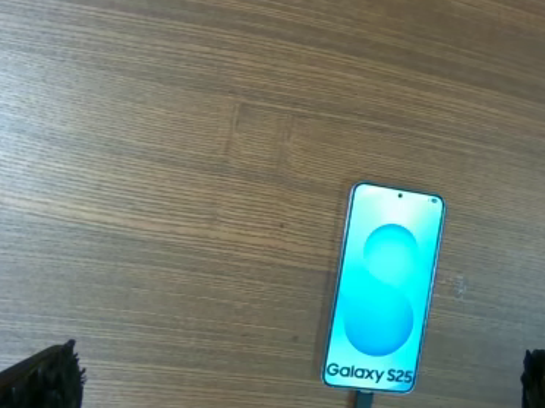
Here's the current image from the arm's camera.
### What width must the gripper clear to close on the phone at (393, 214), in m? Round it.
Approximately 0.07 metres

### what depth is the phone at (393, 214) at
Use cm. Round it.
Approximately 34 centimetres

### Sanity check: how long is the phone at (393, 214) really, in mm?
Approximately 144 millimetres

